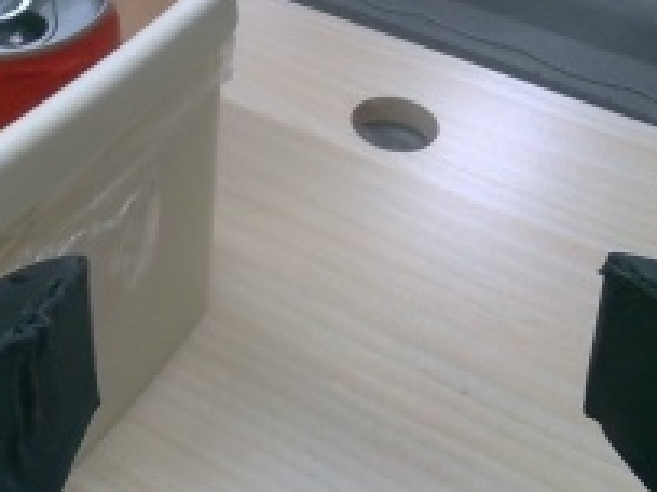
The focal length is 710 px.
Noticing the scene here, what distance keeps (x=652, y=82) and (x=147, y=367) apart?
1.65 m

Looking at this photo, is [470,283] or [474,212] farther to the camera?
[474,212]

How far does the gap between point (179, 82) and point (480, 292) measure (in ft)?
0.62

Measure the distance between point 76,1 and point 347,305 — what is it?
17.8 centimetres

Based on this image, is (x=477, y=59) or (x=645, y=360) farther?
(x=477, y=59)

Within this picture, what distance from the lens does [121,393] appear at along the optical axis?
254 mm

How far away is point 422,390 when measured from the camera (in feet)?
0.95

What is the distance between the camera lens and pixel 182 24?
18.1 centimetres

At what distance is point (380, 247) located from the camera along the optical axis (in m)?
0.34

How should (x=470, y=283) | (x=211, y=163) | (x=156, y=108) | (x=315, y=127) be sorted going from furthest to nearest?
1. (x=315, y=127)
2. (x=470, y=283)
3. (x=211, y=163)
4. (x=156, y=108)

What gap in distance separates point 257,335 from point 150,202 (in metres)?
0.12

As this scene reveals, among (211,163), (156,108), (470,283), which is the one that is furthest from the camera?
(470,283)

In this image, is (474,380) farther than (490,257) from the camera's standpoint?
No

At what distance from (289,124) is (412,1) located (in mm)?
1495

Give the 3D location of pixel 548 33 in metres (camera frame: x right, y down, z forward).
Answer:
(0.526, -0.511, 1.733)

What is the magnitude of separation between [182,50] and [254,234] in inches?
6.30

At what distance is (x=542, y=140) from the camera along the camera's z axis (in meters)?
0.41

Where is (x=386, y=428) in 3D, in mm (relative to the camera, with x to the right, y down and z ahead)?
(22, 71, 277)

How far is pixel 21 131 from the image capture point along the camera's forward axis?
0.15m

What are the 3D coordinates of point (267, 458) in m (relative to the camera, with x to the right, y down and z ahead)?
(-0.023, 0.079, 0.262)

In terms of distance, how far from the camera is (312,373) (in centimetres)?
28.9

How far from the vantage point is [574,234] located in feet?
1.18

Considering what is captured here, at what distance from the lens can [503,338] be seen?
31.2 centimetres
